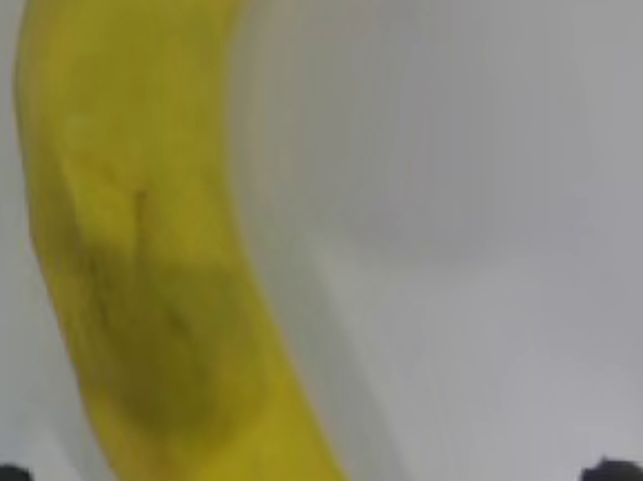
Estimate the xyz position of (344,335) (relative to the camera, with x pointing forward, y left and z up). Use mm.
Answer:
(215, -5, -19)

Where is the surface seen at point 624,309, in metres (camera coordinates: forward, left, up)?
(0.227, -0.062, -0.014)

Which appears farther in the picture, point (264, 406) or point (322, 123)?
point (322, 123)

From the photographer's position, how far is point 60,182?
0.173 meters

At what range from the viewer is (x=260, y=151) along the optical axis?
0.214 m

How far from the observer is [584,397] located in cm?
22.4

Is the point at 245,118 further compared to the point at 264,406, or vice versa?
the point at 245,118

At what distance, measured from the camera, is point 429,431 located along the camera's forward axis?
0.217 metres

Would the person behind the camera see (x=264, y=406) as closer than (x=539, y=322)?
Yes

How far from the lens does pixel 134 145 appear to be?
174mm

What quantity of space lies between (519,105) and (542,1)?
0.88 inches

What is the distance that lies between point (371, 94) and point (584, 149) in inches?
1.82

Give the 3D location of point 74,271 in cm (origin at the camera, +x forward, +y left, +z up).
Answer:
(17.4, 4.0, -0.5)

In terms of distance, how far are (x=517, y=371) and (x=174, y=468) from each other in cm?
8.0

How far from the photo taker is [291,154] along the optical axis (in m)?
0.215

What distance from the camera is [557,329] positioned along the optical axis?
0.735 feet

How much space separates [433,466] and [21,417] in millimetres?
81

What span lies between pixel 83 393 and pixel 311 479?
4.1 cm

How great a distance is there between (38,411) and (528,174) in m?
0.108

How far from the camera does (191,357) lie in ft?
0.569

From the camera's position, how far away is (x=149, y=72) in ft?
0.577
